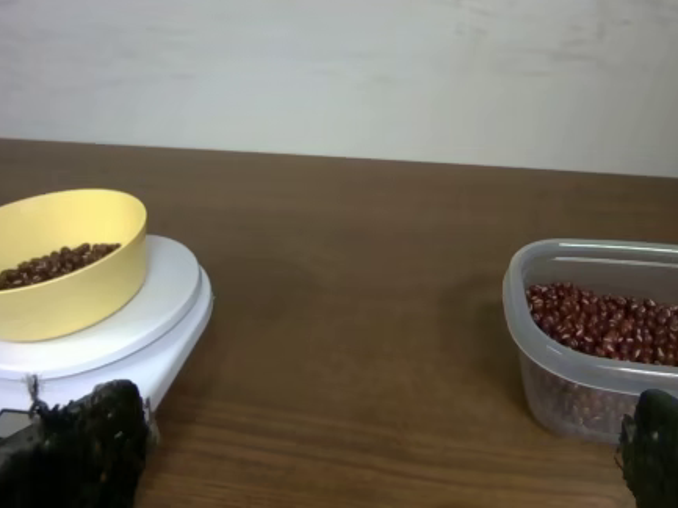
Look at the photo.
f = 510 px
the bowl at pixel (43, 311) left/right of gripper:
Left
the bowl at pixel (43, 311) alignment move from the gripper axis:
Left 7.5 in, down 3.4 in
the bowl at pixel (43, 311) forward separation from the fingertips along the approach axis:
6.2 in
